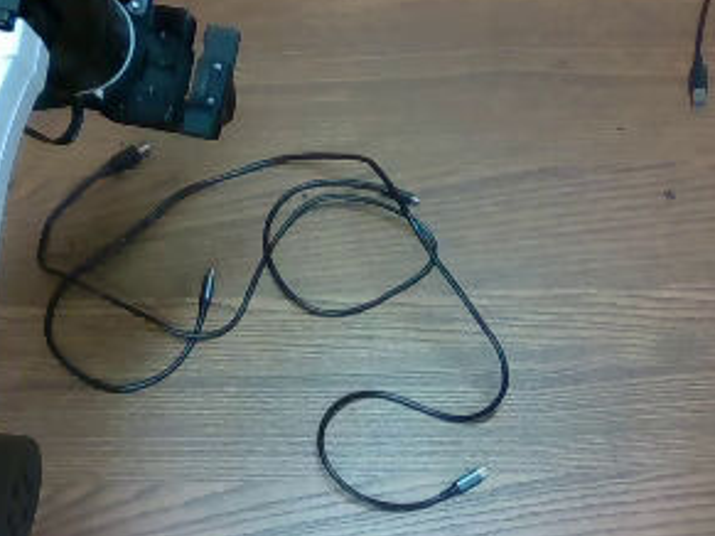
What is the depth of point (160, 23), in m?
0.647
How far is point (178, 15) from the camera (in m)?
0.645
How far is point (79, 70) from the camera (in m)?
0.601
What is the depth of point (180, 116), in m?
0.653
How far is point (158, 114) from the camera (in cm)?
64.3
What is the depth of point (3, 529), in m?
0.517
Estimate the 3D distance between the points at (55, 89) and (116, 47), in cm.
6.8
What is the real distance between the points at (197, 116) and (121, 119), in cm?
4.5
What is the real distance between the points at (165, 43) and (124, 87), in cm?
3.5
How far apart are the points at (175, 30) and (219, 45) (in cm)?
3.2
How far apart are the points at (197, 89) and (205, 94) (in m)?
0.006
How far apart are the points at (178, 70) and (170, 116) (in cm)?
2.7
